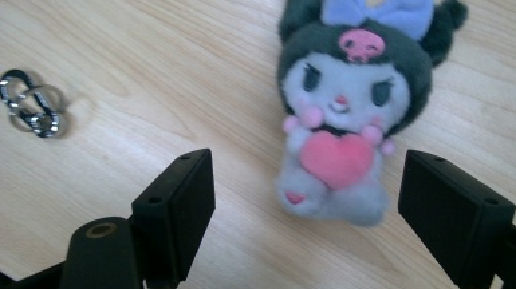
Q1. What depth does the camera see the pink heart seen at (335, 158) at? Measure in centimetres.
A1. roughly 12.4cm

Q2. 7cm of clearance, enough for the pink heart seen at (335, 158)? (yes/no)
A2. yes

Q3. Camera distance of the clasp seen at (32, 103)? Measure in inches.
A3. roughly 7.0in

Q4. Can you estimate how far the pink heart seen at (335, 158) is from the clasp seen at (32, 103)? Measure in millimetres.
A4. roughly 187mm

